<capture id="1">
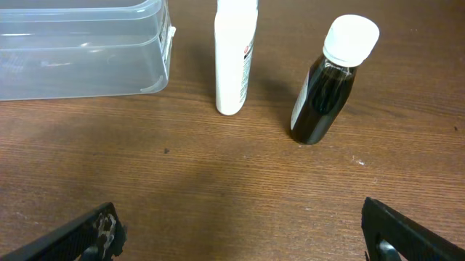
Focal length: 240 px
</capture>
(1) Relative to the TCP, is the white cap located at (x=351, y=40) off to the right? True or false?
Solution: True
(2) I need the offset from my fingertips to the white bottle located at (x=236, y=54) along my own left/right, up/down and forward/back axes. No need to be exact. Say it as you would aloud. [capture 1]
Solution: Right zero centimetres, up five centimetres and forward twelve centimetres
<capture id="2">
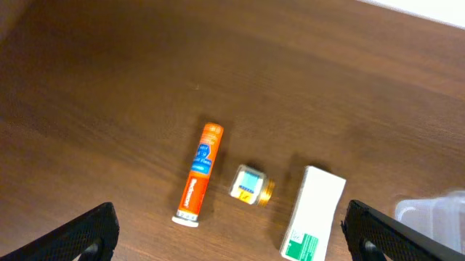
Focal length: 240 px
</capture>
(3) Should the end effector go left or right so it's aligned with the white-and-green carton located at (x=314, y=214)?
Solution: Right
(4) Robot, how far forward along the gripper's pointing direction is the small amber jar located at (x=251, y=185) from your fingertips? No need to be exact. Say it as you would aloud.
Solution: Seventeen centimetres
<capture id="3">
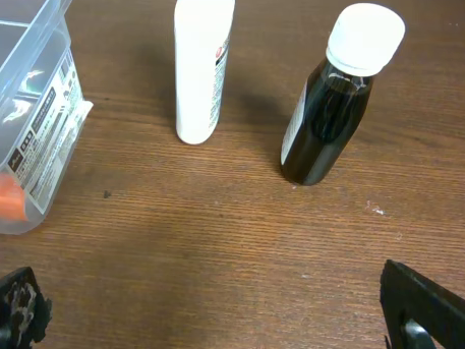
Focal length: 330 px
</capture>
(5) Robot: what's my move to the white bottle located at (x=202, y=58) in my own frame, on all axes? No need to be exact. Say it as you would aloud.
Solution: Right zero centimetres, up five centimetres and forward twelve centimetres
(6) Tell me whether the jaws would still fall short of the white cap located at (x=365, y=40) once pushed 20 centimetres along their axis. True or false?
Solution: False
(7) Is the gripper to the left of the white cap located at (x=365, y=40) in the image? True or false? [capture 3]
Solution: True
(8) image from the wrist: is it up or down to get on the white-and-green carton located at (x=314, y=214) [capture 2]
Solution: Down
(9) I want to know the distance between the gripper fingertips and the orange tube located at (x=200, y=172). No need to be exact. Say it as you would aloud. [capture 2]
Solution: Twenty-three centimetres
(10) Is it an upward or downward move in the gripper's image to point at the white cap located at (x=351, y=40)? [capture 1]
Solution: Up
